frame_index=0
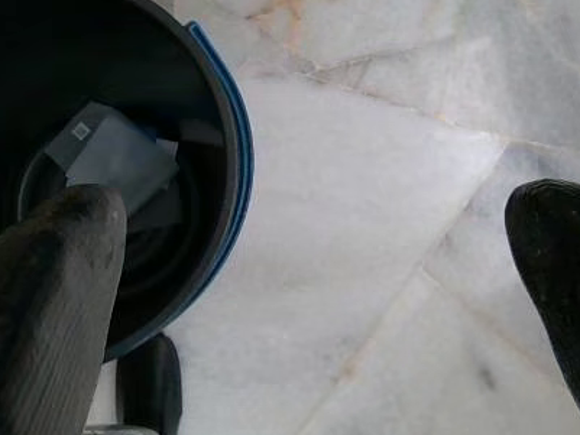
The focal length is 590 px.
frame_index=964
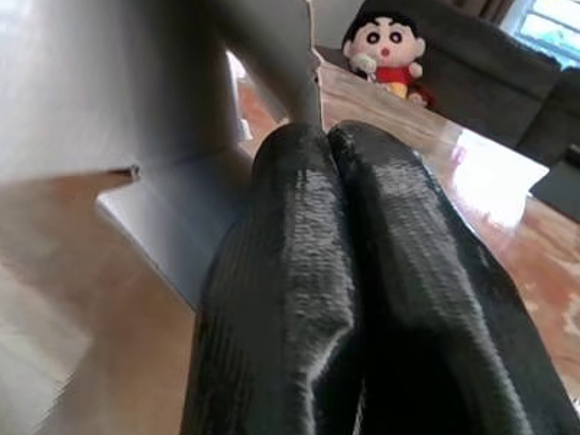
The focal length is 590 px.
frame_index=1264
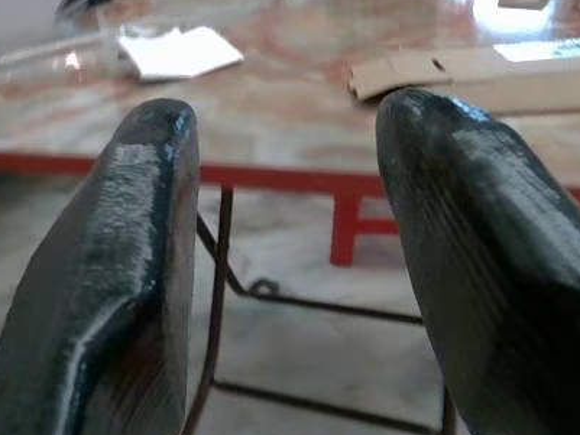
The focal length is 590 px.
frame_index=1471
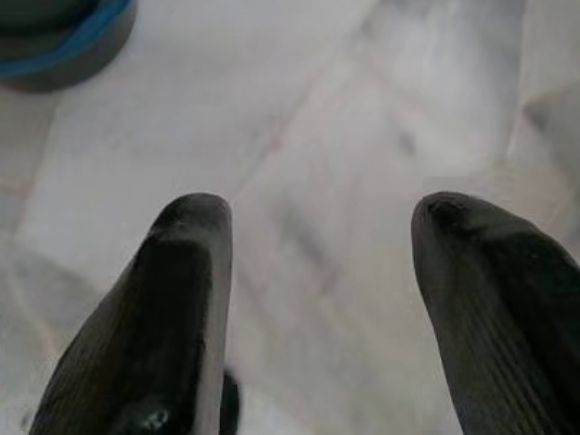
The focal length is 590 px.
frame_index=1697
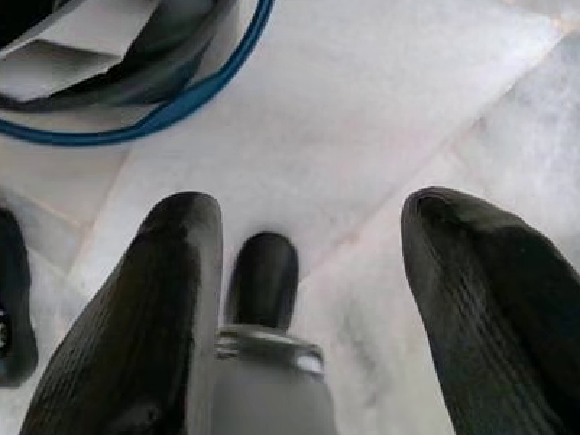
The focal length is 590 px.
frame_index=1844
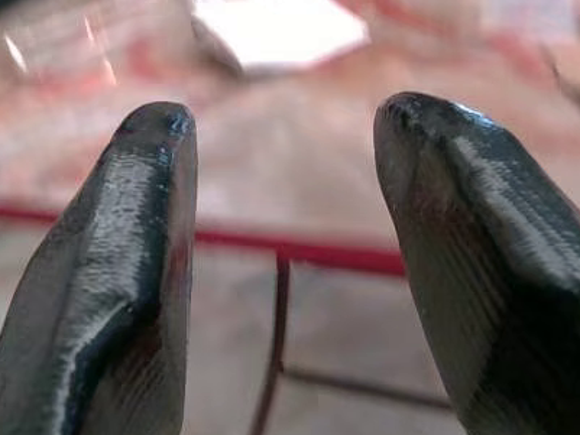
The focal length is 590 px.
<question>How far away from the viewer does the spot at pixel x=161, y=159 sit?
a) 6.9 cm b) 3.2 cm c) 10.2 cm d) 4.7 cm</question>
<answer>a) 6.9 cm</answer>
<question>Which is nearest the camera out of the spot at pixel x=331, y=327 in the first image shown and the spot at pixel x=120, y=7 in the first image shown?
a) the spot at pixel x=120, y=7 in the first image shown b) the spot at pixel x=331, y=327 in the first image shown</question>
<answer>a) the spot at pixel x=120, y=7 in the first image shown</answer>
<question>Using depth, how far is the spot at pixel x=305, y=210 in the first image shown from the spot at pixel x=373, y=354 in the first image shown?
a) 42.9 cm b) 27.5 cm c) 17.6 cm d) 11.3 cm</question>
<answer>c) 17.6 cm</answer>
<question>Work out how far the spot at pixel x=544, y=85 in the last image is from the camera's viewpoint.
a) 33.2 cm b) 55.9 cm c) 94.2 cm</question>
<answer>a) 33.2 cm</answer>
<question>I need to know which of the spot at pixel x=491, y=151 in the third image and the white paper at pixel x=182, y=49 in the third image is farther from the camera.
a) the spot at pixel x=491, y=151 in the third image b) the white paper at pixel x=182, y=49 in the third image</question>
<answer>b) the white paper at pixel x=182, y=49 in the third image</answer>
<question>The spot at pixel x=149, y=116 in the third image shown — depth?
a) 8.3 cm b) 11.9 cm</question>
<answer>a) 8.3 cm</answer>
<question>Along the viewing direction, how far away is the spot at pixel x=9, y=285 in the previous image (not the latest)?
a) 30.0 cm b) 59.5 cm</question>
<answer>b) 59.5 cm</answer>
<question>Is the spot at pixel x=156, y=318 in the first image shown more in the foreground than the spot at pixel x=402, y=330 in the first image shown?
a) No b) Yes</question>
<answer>b) Yes</answer>
